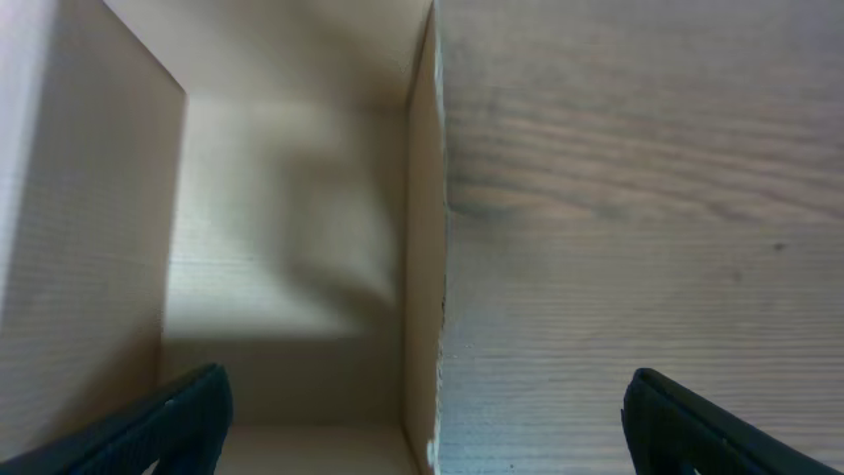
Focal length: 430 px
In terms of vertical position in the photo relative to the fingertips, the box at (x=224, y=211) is further up.
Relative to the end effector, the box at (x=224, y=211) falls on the left.
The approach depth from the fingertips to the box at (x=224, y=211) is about 15 centimeters.
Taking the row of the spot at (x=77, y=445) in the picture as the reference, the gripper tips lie above it.
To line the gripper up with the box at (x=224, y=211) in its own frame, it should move 11 centimeters left and 2 centimeters down.
